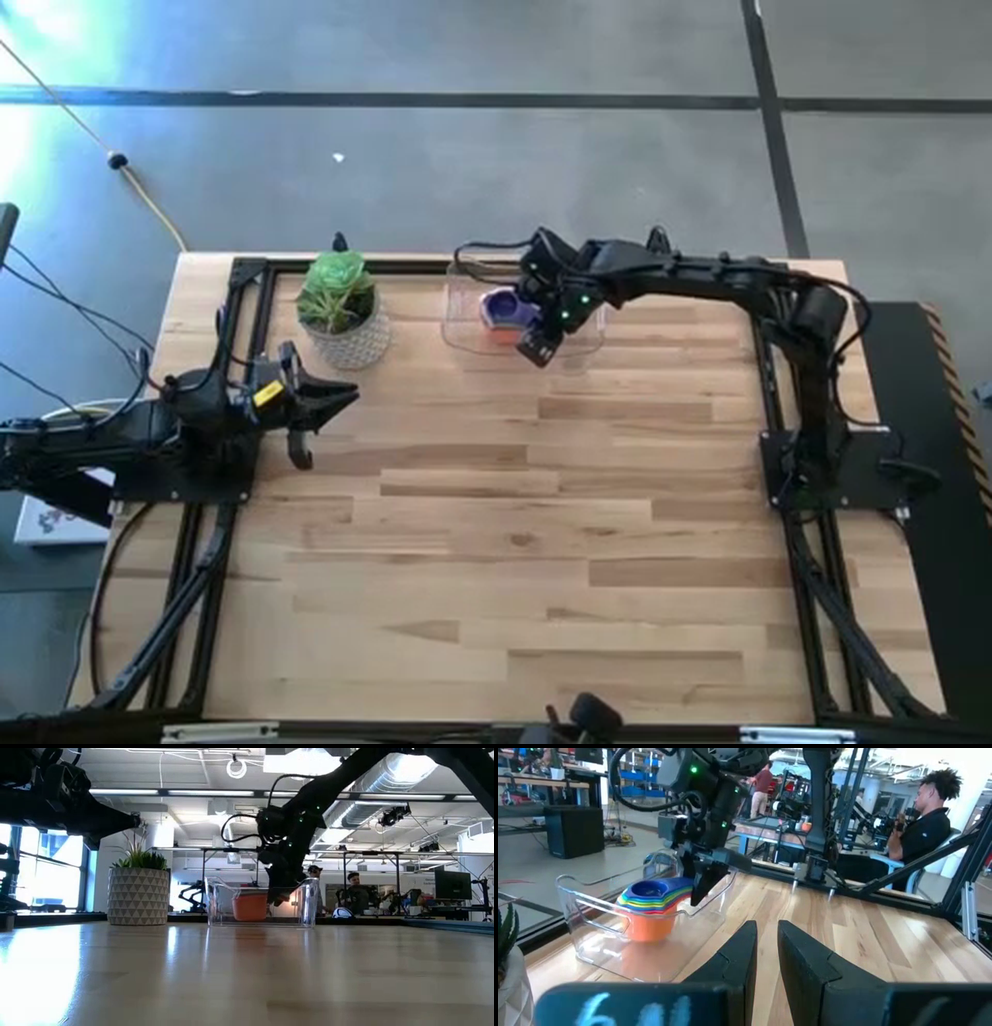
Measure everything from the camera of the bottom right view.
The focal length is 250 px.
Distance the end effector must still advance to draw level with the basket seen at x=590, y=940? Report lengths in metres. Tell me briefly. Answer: Looks like 0.223 m.
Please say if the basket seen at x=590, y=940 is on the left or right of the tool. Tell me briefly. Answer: Should be left.
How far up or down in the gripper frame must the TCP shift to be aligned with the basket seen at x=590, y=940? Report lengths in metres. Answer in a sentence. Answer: You need 0.143 m down.
